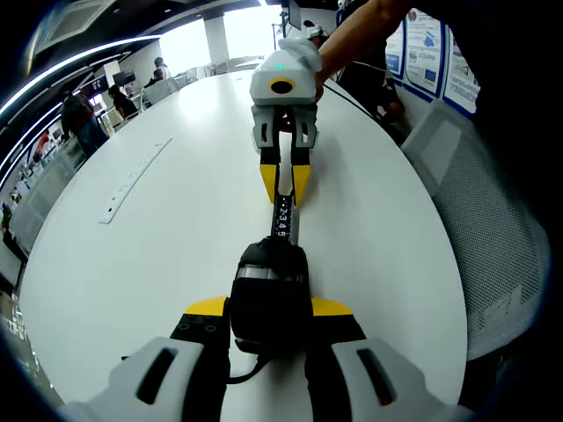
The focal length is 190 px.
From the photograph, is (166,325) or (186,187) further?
(186,187)

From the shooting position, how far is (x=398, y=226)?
0.688 feet

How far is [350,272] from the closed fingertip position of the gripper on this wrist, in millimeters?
99

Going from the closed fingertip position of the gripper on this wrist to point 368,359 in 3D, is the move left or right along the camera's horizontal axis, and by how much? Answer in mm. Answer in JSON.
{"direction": "right", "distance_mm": 31}

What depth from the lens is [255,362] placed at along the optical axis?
0.416ft

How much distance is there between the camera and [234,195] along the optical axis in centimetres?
26.1

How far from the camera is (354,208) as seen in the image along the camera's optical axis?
0.766 ft

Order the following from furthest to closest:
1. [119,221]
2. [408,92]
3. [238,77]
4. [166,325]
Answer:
[408,92]
[238,77]
[119,221]
[166,325]

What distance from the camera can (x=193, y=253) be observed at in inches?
7.99

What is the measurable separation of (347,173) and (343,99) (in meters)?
0.480

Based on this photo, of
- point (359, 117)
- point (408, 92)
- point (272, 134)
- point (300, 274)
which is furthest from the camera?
point (408, 92)

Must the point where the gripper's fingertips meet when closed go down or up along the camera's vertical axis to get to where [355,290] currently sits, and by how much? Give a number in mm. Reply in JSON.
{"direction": "down", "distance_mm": 20}

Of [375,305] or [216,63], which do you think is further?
[216,63]

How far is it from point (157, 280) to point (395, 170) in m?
0.411

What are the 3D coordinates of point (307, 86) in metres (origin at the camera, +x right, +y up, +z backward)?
(0.034, 0.135, -0.162)

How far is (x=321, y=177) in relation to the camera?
0.276 metres

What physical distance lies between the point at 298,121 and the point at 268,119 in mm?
38

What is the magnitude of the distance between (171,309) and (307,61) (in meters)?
0.308

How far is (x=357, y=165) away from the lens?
0.293 m

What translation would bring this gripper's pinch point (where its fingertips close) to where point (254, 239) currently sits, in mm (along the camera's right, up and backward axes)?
(-28, 29, -97)

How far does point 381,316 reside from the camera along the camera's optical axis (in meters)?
0.143

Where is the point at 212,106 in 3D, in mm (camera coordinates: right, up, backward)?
(-237, 400, -584)

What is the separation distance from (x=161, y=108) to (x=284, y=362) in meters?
1.141

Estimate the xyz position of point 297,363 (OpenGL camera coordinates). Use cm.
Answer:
(2.0, -13.4, -12.5)

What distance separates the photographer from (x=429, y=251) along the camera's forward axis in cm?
18.0

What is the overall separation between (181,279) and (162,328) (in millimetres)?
64

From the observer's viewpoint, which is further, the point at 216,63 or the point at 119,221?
the point at 216,63
